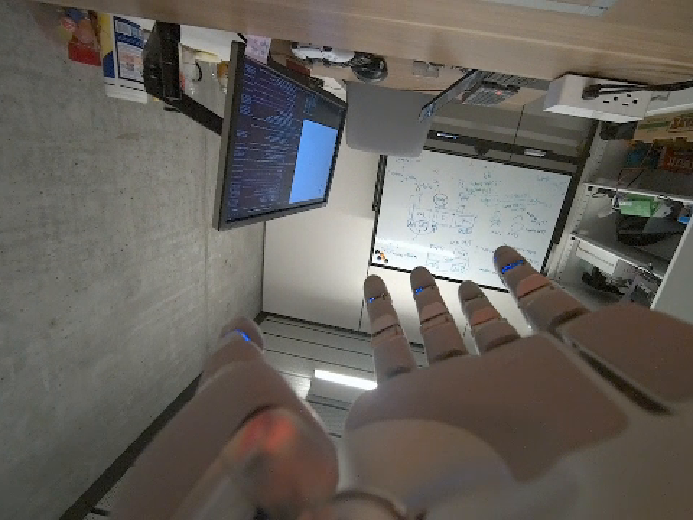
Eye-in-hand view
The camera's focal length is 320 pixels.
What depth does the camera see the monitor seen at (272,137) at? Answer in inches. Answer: 33.3
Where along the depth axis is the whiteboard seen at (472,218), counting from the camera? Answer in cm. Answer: 212.3
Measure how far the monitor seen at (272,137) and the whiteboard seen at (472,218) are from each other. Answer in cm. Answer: 157.7
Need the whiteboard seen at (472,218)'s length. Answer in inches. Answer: 44.8
